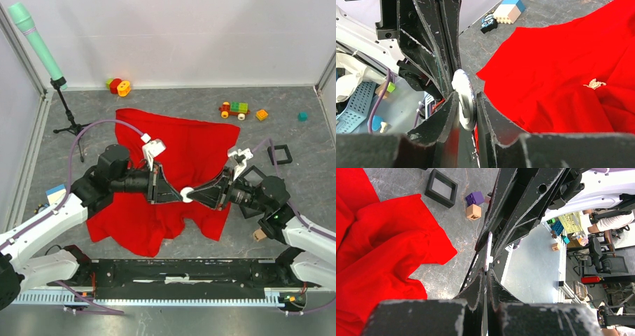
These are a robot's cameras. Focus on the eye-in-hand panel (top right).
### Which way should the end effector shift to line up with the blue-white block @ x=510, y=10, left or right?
right

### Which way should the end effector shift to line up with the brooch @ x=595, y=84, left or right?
right

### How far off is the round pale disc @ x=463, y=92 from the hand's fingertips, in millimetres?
about 10 millimetres

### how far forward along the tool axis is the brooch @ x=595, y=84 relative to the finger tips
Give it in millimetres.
about 96 millimetres

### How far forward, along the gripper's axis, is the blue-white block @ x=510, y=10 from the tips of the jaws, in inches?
about 15.3 inches

